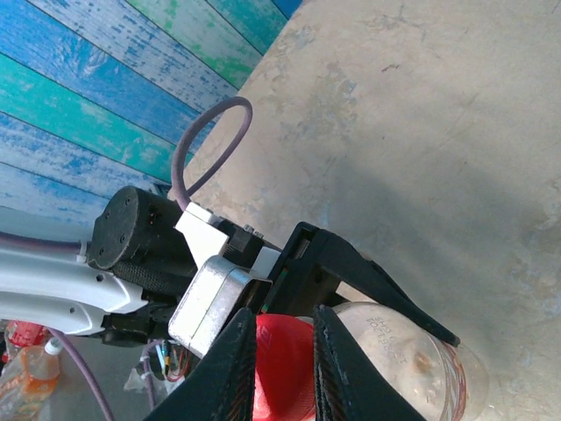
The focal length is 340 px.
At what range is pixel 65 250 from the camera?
24.5 centimetres

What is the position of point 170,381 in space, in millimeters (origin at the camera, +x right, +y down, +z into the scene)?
(-157, 247, 485)

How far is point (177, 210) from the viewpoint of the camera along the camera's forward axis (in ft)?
0.763

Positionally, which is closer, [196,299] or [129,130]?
[196,299]

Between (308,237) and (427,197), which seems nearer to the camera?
(308,237)

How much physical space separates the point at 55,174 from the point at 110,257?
0.489 m

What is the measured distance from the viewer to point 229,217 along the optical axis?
0.519m

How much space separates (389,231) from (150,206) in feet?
0.775

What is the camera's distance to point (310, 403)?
97mm

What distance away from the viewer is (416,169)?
1.155ft

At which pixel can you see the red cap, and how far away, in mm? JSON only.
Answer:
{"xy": [285, 373], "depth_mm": 95}

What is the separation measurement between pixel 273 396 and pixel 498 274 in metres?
0.259

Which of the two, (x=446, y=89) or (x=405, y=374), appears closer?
(x=405, y=374)

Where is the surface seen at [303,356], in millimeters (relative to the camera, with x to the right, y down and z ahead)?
(7, 43, 100)

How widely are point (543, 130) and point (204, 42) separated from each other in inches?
20.63

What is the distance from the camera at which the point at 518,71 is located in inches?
12.52

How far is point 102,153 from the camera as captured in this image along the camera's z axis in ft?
2.030

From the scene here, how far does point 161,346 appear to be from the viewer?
1.710 ft
